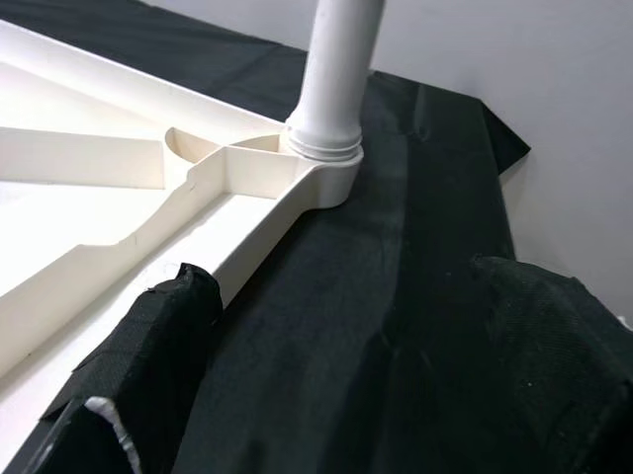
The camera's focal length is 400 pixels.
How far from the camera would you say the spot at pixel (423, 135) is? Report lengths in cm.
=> Approximately 39.6 centimetres
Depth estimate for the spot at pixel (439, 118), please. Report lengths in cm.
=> Approximately 44.6 centimetres
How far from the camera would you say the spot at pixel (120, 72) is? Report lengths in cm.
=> Approximately 29.6 centimetres
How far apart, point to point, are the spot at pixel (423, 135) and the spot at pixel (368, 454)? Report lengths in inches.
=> Approximately 12.4 inches
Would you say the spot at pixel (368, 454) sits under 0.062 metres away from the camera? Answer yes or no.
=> No
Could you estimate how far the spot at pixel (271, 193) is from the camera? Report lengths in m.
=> Approximately 0.266 metres
